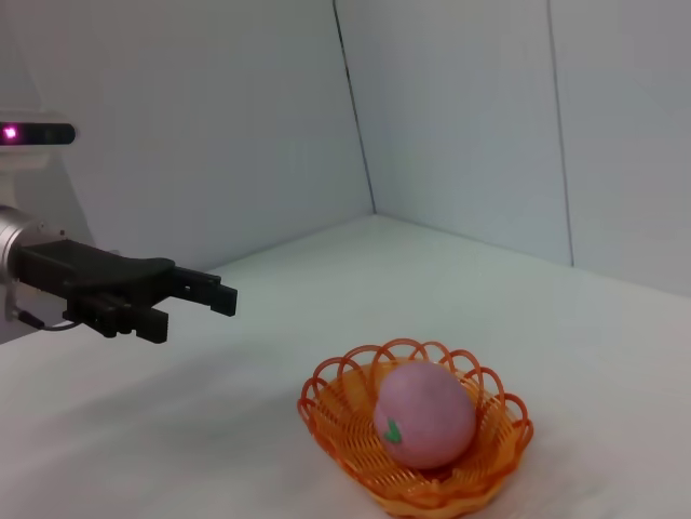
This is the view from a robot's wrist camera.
How much farther the basket near [332, 415] is than the peach near [424, 411] from the camera: 0.077 m.
Of the spot at pixel [259, 494] and the spot at pixel [343, 134], the camera is farther from the spot at pixel [343, 134].
The basket near [332, 415] and the peach near [424, 411] are 0.098 m apart.
The spot at pixel [631, 307] has a depth from the camera of 0.557 m.
The range from the camera to the spot at pixel [429, 209] is 0.854 m.
